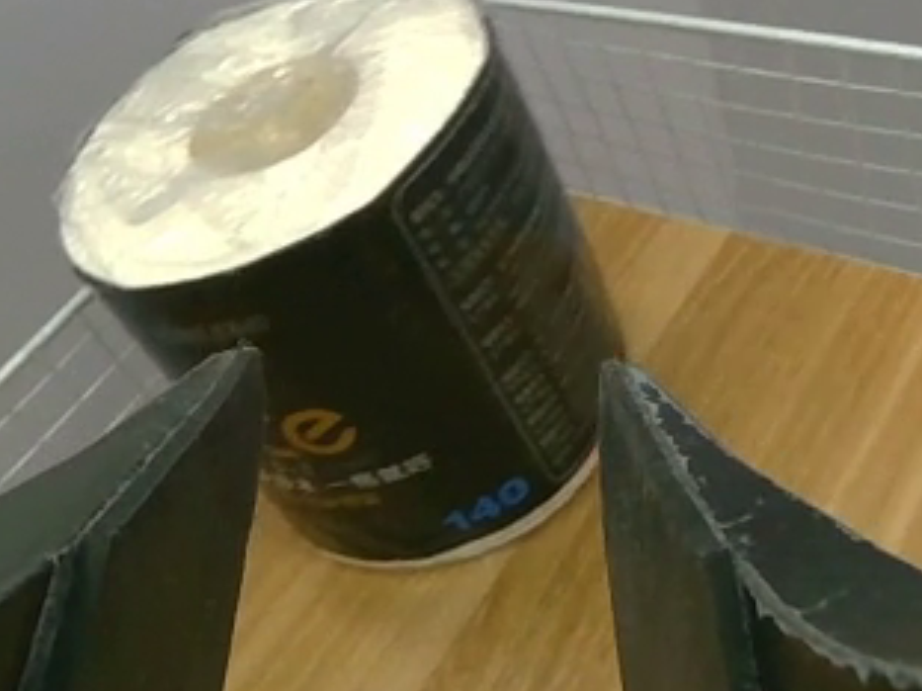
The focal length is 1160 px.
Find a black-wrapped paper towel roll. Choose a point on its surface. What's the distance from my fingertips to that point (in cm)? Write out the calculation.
Where the fingertips would meet: pixel (426, 384), depth ≈ 14.8 cm
Black-wrapped paper towel roll: pixel (339, 274), depth ≈ 21.3 cm
Ahead = object depth - fingertip depth = 21.3 - 14.8 = 6.5 cm
Right of the fingertips ≈ -2.0 cm
Down from the fingertips ≈ -0.9 cm
Straight-line distance = sqrt(ahead^2 + right^2 + down^2) = sqrt(6.5^2 + (-2.0)^2 + (-0.9)^2) = 6.9 cm
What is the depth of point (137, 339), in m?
0.230
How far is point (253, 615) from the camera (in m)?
0.276
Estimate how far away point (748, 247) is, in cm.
31.0
